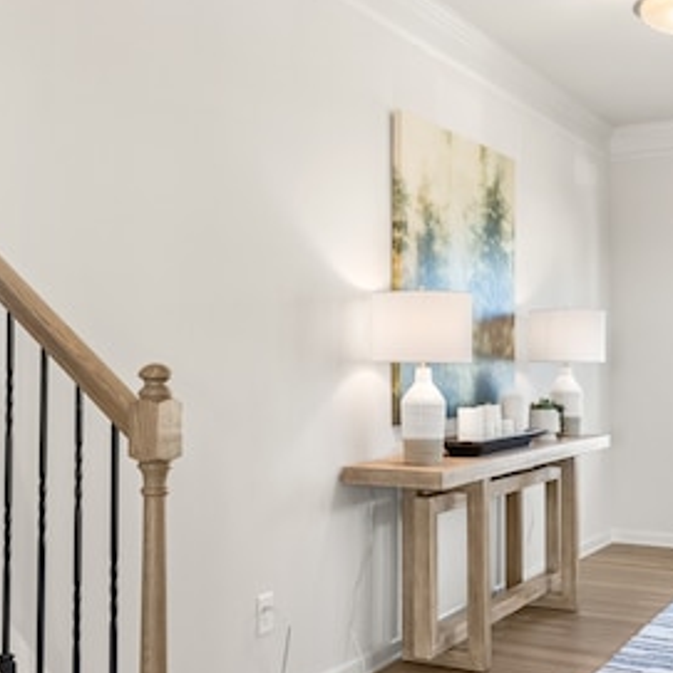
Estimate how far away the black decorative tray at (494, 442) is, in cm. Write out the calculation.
Edges: (445, 447), (539, 437)
Real size ≈ 37.8 cm
Apparent size = √((539 − 445)² + (447 − 437)²) = 95 px
Focal length ≈ 1060 px
Distance from the camera = focal length × real size / apparent size = 1060 × 37.8 / 95 = 421.8 cm
